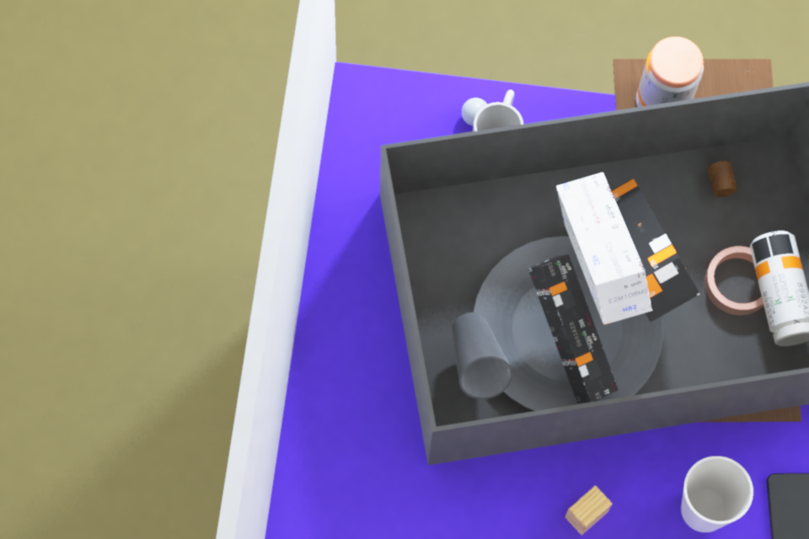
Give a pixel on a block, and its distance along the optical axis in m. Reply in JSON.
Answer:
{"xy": [588, 509], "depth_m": 2.551}

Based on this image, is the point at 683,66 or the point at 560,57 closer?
the point at 683,66

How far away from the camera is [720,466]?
253.9cm

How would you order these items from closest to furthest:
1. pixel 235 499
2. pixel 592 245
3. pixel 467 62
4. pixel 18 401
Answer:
1. pixel 235 499
2. pixel 592 245
3. pixel 18 401
4. pixel 467 62

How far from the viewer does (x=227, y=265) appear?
3.59 meters

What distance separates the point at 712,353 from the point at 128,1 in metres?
1.59

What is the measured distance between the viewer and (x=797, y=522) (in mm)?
2595

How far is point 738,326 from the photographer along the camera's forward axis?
8.835 ft

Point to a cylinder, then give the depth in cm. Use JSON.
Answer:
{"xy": [722, 178], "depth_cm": 273.3}

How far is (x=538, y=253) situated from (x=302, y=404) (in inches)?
15.35

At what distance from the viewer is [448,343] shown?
8.780 ft

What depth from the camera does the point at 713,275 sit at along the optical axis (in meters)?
2.69

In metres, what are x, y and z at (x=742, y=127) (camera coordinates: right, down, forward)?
(0.475, -0.199, 2.736)

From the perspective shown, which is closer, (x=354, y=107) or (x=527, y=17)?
(x=354, y=107)

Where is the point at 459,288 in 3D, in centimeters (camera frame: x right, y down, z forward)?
(7.7, 2.6, 270.4)

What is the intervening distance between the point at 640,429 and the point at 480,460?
220 mm

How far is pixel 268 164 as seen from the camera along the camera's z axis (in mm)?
3665

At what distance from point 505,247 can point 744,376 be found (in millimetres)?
375

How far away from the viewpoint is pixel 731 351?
268.0 cm
